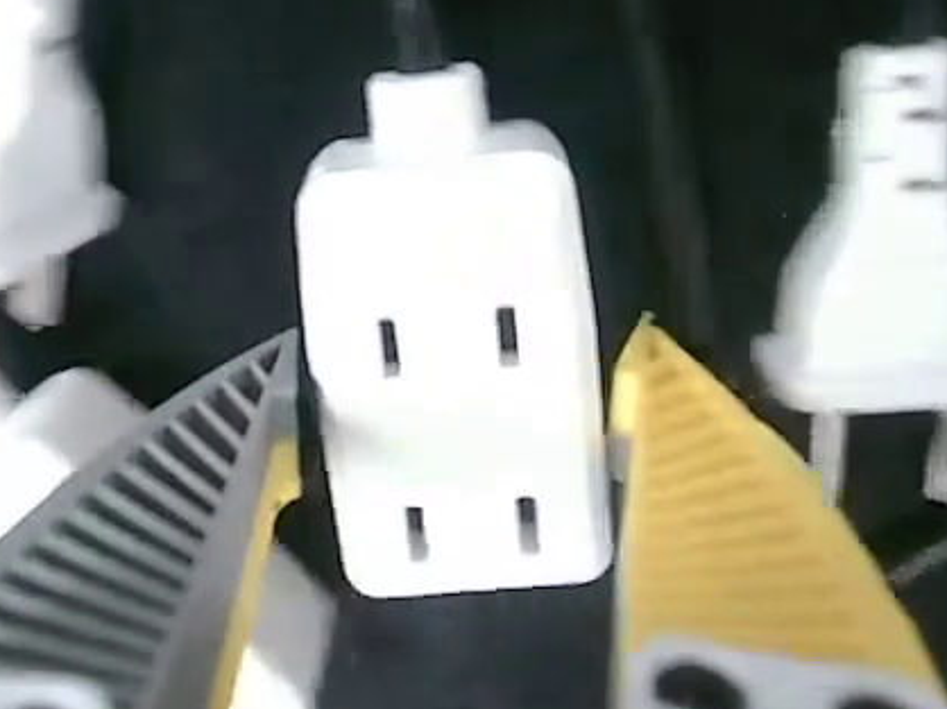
I'm wondering whether the white socket located at (447,277) is less wide than 0.6 inches. Yes or no? no
What's the real length of the white socket located at (447,277), longest dimension in inches? 2.3 inches
Estimate the distance from the camera to the white socket located at (447,277). Measure in inches. 4.3 inches
The loose plug located at (896,286) — depth in inches? 4.1 inches
